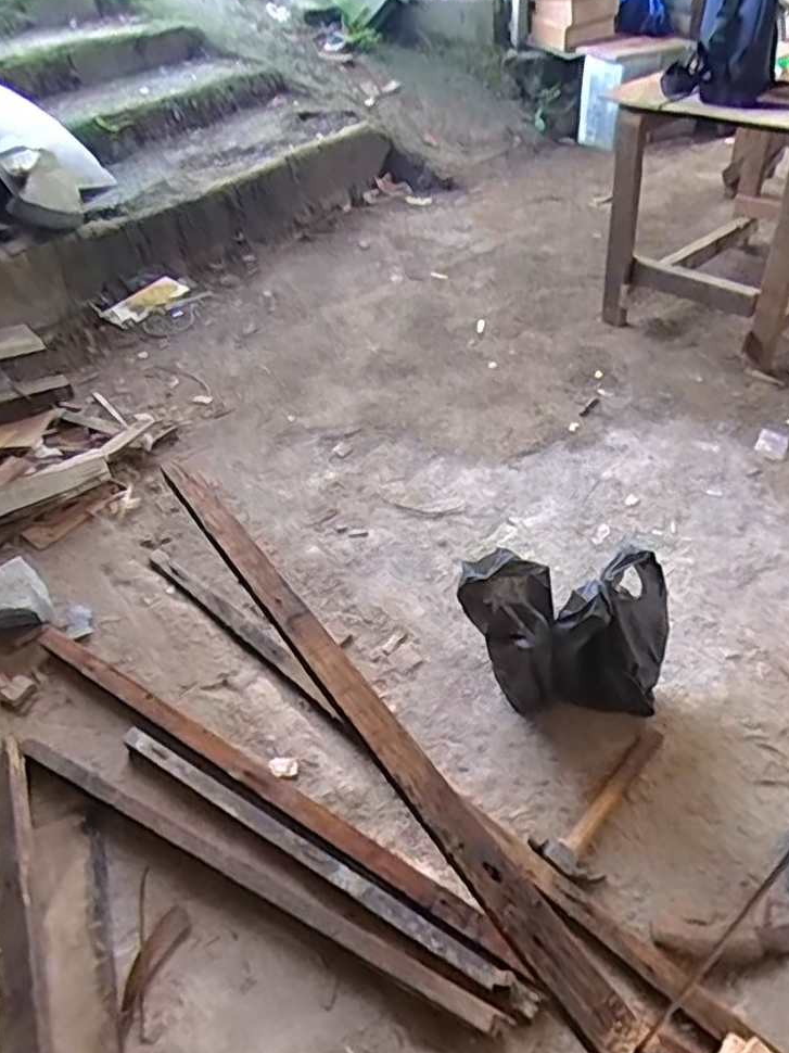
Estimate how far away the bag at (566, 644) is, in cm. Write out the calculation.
Endpoints: (457, 600), (668, 600)
Actual size ≈ 30.0 cm
Size in the image = 668 - 457 = 211 px
Focal length ≈ 720 px
Distance = focal length · actual size / size in the image = 720 · 30.0 / 211 = 102.4 cm
